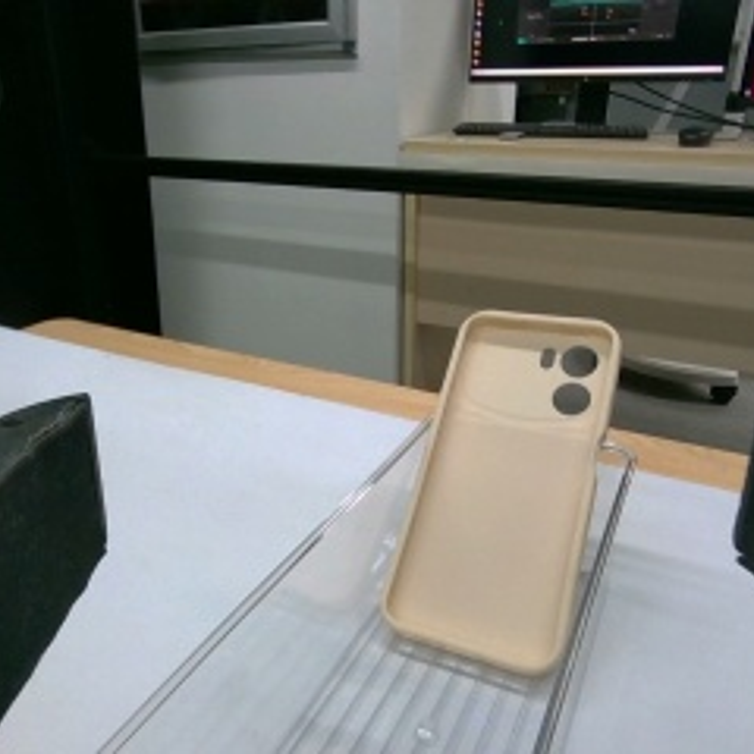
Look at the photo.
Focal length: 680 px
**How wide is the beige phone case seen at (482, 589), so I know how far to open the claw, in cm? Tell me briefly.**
7.7 cm wide.

